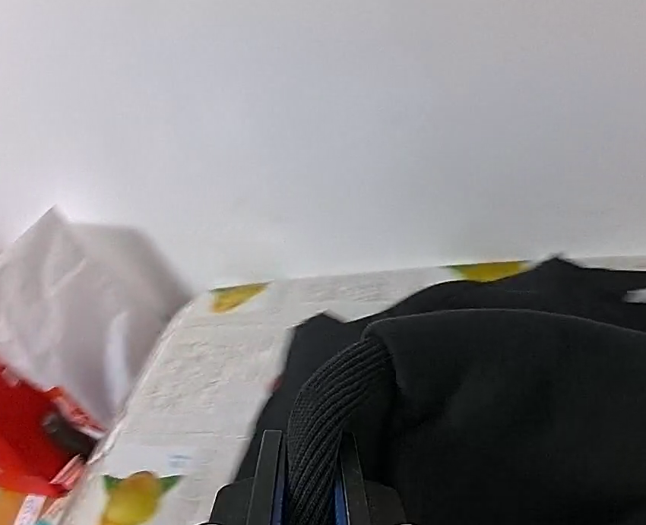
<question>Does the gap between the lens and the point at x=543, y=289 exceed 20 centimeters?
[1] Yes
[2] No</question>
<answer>1</answer>
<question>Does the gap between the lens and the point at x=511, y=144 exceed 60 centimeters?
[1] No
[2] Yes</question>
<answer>1</answer>
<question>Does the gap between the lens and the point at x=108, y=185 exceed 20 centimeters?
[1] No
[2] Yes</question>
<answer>2</answer>
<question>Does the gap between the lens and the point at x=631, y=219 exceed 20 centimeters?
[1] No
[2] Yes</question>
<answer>2</answer>
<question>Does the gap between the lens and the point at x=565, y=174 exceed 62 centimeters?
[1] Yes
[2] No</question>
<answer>2</answer>
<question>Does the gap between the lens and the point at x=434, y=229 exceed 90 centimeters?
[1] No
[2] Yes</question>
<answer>1</answer>
